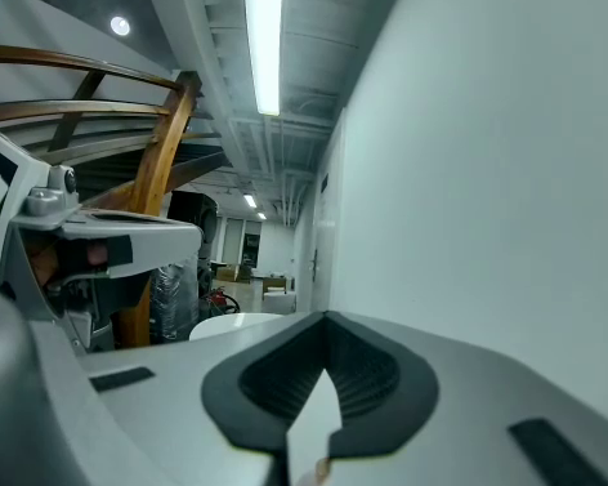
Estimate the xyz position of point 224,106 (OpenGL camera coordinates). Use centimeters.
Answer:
(-67.7, 108.5, -131.7)

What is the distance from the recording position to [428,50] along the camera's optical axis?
10.26 inches

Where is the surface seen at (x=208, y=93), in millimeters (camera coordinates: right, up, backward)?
(-727, 1045, -1104)

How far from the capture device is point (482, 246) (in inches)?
8.12

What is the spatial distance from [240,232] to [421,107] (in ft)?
12.585

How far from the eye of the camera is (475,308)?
0.688 feet

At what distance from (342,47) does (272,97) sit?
54.0 centimetres

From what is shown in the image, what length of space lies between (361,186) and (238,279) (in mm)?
4033

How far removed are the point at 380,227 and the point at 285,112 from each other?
120.3cm

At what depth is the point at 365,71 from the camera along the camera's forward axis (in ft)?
2.182

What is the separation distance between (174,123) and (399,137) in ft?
3.815

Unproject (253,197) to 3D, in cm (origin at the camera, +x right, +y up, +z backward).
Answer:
(-84.4, 72.5, -311.1)

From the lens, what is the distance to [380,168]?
537 mm

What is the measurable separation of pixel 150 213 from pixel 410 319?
1.180m

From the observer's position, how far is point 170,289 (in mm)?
1220

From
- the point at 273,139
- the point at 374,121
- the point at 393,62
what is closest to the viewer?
the point at 393,62

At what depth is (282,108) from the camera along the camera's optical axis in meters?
1.451

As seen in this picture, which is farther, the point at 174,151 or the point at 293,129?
the point at 293,129

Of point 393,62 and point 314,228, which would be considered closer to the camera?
point 393,62

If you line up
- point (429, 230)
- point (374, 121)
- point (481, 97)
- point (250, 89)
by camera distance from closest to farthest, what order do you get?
point (481, 97) → point (429, 230) → point (374, 121) → point (250, 89)

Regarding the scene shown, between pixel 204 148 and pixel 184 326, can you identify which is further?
pixel 204 148

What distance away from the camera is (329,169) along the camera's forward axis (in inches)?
54.61

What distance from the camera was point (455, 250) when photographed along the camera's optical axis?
0.257m
